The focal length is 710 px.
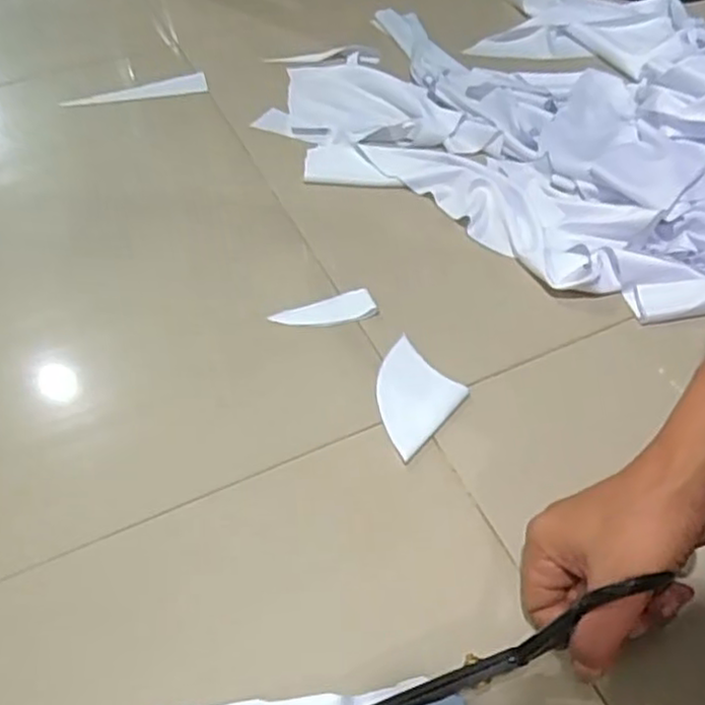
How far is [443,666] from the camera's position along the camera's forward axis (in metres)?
0.409

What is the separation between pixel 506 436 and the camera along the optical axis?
516 mm

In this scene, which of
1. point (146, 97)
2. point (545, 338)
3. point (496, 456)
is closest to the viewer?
point (496, 456)

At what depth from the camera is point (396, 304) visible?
23.23 inches

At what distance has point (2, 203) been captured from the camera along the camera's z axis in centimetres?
67.4

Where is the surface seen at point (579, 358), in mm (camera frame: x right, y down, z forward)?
(181, 5, 557)

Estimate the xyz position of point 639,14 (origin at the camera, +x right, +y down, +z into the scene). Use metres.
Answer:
(0.360, -0.423, 0.880)

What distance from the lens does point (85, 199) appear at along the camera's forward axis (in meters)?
0.681

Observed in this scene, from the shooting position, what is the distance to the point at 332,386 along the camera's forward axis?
579 mm

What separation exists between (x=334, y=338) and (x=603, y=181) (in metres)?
0.295

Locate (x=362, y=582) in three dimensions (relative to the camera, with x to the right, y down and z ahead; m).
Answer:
(0.007, 0.146, 0.447)

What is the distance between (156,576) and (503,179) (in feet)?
1.518

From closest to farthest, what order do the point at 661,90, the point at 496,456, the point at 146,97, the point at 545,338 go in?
the point at 496,456
the point at 545,338
the point at 661,90
the point at 146,97

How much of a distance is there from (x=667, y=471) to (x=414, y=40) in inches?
25.31

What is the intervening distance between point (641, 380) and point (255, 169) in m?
0.413

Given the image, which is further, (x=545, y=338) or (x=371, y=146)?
(x=371, y=146)

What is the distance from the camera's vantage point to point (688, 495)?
0.357 m

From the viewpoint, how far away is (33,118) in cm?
75.1

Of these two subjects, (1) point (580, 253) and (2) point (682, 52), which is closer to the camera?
(1) point (580, 253)

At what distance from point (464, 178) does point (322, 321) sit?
21.5cm

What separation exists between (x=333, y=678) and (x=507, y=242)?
1.295 ft

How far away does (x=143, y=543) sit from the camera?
45.5cm

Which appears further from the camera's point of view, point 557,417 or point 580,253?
point 580,253
